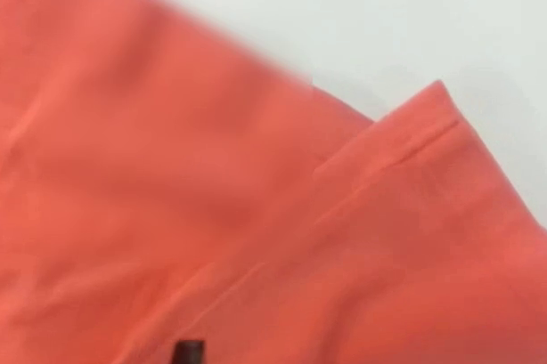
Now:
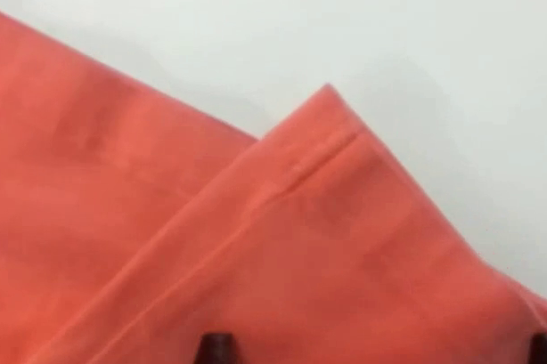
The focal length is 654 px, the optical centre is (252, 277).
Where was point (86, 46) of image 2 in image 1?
[240, 37]
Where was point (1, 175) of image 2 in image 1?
[168, 138]
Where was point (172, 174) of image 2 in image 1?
[304, 143]
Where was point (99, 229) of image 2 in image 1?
[242, 184]
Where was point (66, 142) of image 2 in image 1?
[222, 114]
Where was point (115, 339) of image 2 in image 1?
[251, 272]
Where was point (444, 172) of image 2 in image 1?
[514, 150]
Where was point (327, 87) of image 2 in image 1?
[437, 82]
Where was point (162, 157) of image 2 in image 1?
[297, 128]
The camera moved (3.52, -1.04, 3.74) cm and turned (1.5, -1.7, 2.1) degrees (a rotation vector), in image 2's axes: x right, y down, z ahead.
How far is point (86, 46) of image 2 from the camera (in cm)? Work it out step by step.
In image 1: (240, 37)
Lens distortion: small
With the camera's turn undone = (240, 37) rotated by (-1.5, 1.7, -2.1) degrees = (251, 57)
Disparity in x = 251 - 86 = 165 px
Pixels from centre = 251 - 252 = -1 px
Depth = (focal length * move right - pixels from centre * move ahead) / disparity = (654 * 3.52 - (-1) * 3.74) / 165 = (2302.08 - (-3.74)) / 165 = 2305.82 / 165 = 14.0 cm
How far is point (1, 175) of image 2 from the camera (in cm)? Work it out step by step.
In image 1: (168, 138)
Lens distortion: small
With the camera's turn undone = (168, 138) rotated by (-1.5, 1.7, -2.1) degrees = (183, 159)
Disparity in x = 183 - 1 = 182 px
Pixels from centre = 183 - 252 = -69 px
Depth = (focal length * move right - pixels from centre * move ahead) / disparity = (654 * 3.52 - (-69) * 3.74) / 182 = (2302.08 - (-258.06)) / 182 = 2560.14 / 182 = 14.1 cm
